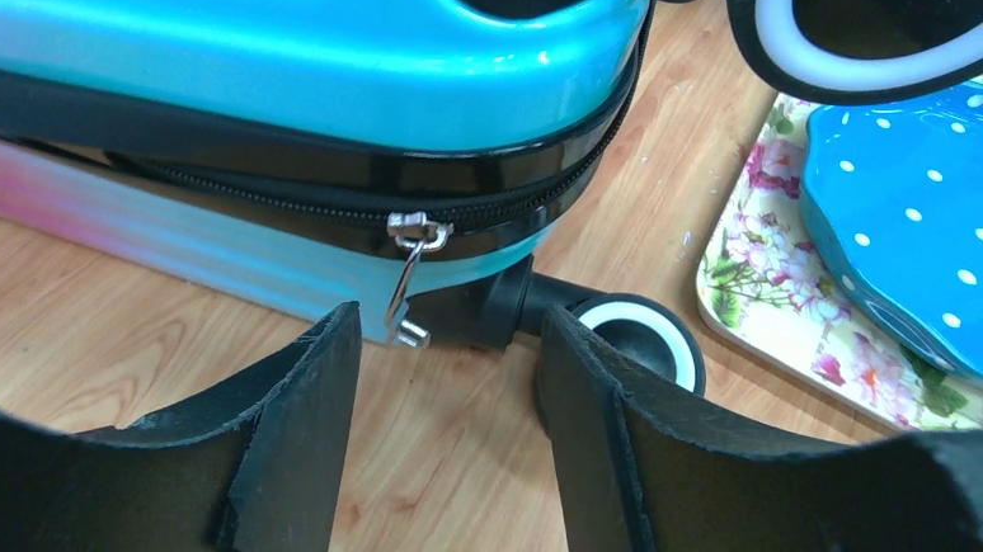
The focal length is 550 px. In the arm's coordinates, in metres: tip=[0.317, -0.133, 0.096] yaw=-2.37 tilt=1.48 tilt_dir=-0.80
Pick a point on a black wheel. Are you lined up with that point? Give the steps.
Black wheel: pixel (640, 329)
Where the gripper would land if lowered vertically: (450, 417)
Gap right in the image ≈ 0.067 m
Gap up in the image ≈ 0.017 m
Image right, in the arm's axes = (cos(yaw), sin(yaw)) = (cos(-2.37), sin(-2.37)) = (-0.717, -0.697)
Image up, in the arm's axes = (-sin(yaw), cos(yaw)) = (0.697, -0.717)
Move = gap right × image right + gap up × image up = 0.067 × (-0.717, -0.697) + 0.017 × (0.697, -0.717) = (-0.036, -0.059) m
New position = tip + move = (0.317, -0.133) + (-0.036, -0.059) = (0.281, -0.192) m
Length of the move = √((-0.036)² + (-0.059)²) = 0.069 m
Lined up (within 0.02 m)? 0.069 ≥ 0.02, so no
